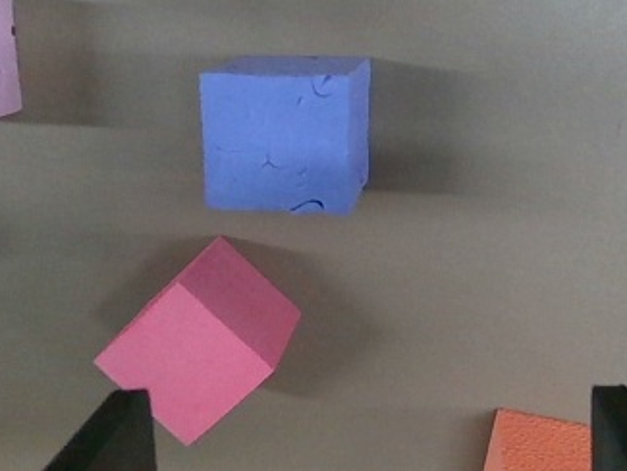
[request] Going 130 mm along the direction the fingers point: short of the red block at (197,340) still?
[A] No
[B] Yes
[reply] B
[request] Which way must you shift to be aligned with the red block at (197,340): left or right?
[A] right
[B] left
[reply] B
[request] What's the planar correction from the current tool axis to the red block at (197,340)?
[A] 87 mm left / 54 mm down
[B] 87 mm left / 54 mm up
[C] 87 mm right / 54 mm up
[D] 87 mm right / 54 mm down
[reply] A
